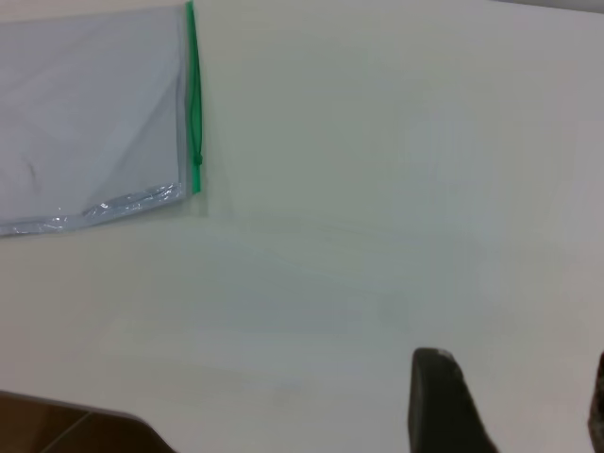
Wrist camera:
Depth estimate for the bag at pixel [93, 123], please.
Its depth is about 60.0 cm.

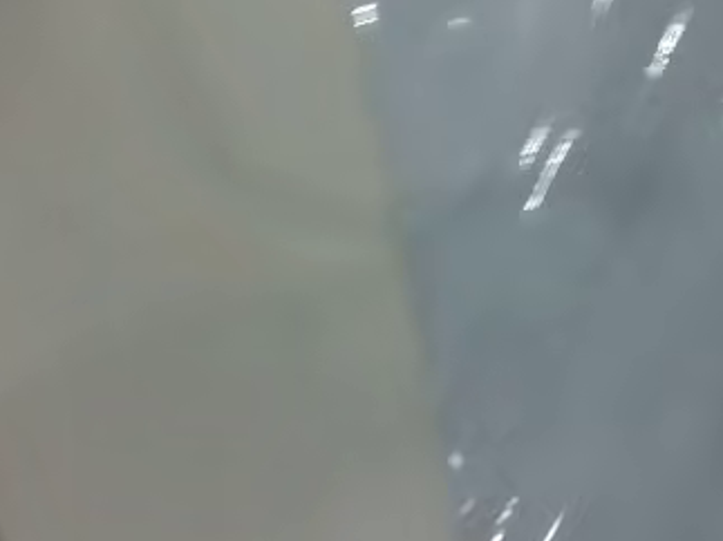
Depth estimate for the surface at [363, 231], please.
Its depth is about 34.7 cm.

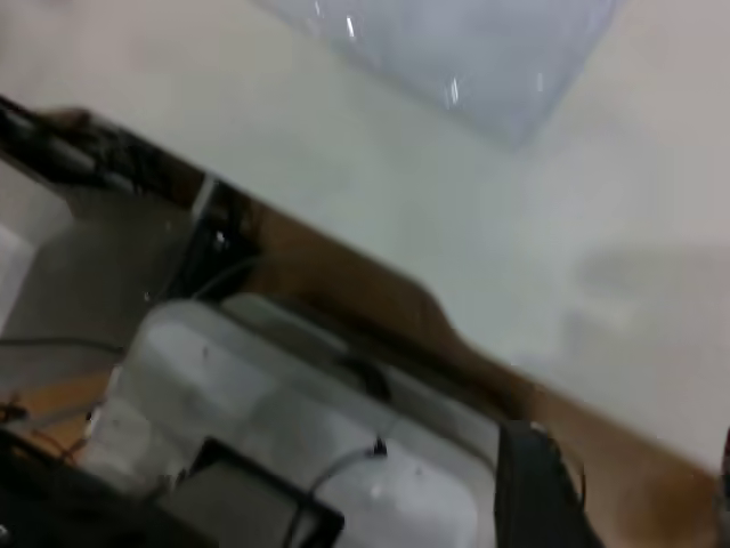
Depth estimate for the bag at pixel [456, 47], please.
Its depth is about 48.8 cm.

